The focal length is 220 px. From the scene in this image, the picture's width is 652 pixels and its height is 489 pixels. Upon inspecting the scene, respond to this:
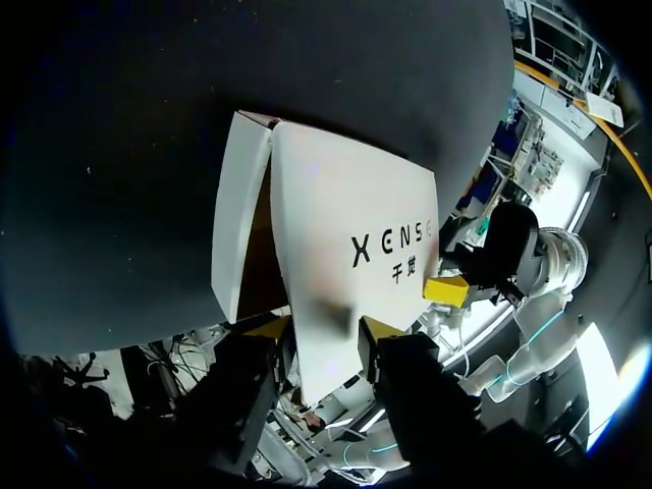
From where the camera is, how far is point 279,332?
85 mm

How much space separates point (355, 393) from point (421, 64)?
21.079 feet

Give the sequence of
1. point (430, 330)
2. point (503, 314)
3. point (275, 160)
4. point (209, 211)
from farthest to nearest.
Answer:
point (503, 314)
point (430, 330)
point (209, 211)
point (275, 160)

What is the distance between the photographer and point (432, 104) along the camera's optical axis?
189mm

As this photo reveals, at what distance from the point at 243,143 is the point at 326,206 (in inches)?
1.90

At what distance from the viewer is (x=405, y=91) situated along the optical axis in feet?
0.51

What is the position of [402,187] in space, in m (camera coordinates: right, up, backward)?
(0.050, 0.034, -0.133)

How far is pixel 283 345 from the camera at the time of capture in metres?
0.08

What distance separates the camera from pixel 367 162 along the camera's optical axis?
0.350 ft

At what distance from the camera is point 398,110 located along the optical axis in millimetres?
167

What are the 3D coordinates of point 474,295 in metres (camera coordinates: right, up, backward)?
(0.132, -0.051, -0.156)

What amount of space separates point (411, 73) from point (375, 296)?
19.1 centimetres

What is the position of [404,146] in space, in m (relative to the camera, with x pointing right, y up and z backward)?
(0.084, 0.102, -0.209)

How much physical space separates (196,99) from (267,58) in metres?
0.04

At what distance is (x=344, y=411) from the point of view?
4.85m

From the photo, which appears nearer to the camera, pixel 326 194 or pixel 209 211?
pixel 326 194

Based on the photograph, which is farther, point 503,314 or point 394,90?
point 503,314

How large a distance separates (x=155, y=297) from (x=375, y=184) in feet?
0.59

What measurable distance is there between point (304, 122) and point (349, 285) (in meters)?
0.10

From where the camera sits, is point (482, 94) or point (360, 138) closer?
point (360, 138)

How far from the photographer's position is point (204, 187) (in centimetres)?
11.0

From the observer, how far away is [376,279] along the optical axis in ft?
0.40

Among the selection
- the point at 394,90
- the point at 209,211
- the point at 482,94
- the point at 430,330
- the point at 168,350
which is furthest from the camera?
the point at 430,330
